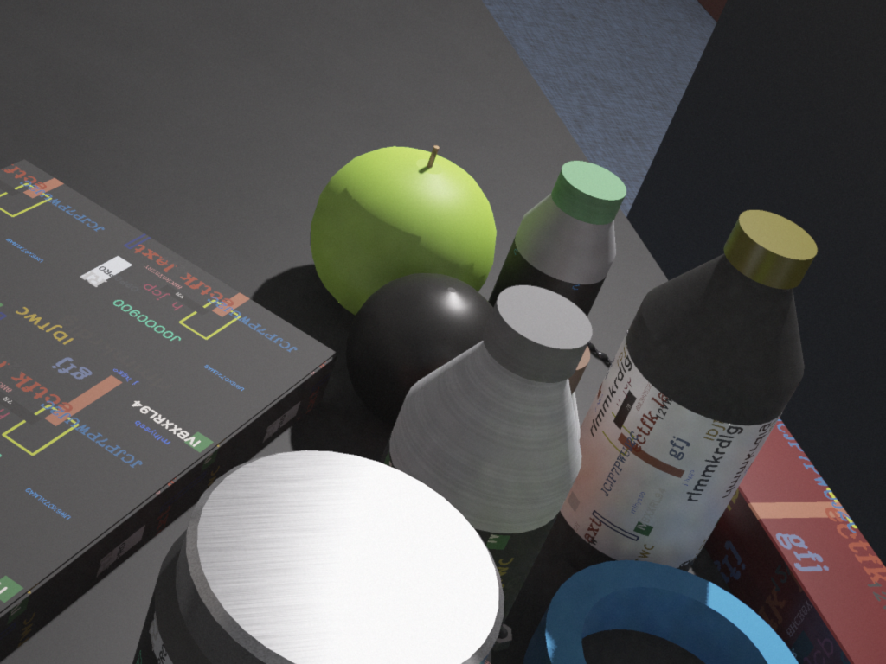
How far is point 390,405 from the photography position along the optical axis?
1.909 feet

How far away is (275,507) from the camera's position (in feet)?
1.082

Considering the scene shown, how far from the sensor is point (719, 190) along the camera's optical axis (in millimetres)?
1322

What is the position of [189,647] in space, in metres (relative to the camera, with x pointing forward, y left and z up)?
(0.312, 0.054, -0.067)

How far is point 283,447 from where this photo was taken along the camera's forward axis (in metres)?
0.581

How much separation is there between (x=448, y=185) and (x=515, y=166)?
0.208 metres

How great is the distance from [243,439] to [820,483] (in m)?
0.245

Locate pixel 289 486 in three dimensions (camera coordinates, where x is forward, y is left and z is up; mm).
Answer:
(337, 35, -36)

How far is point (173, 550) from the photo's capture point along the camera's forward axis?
33.6cm

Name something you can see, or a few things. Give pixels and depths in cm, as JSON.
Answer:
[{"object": "ball", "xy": [410, 336], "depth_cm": 57.2}]

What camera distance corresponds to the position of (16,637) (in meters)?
0.459

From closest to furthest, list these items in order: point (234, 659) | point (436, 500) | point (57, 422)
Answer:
1. point (234, 659)
2. point (436, 500)
3. point (57, 422)

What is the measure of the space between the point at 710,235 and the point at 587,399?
69.0cm

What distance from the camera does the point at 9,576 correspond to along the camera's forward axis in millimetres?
453

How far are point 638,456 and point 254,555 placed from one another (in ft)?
0.833

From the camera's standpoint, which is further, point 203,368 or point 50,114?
point 50,114

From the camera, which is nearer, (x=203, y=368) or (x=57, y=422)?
(x=57, y=422)

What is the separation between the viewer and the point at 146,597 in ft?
1.633
